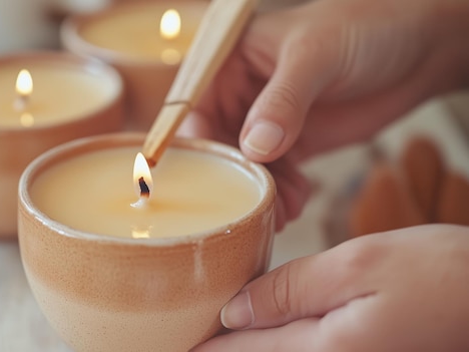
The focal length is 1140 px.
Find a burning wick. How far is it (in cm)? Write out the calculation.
Pixel: (141, 181)
Edges: (140, 152), (142, 207)
Apparent span = sqrt((142 - 140)**2 + (207 - 152)**2) = 55 px
Physical span ~ 2.0 cm
Depth = focal length * physical span / apparent span = 1140 * 2.0 / 55 = 41.5 cm
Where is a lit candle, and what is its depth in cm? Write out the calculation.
Pixel: (163, 210)
Edges: (31, 192), (262, 192)
Apparent span = 262 - 31 = 231 px
Physical span ~ 8.6 cm
Depth = focal length * physical span / apparent span = 1140 * 8.6 / 231 = 42.4 cm
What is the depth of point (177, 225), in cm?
40.4
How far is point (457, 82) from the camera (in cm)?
58.2
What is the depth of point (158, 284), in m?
0.373
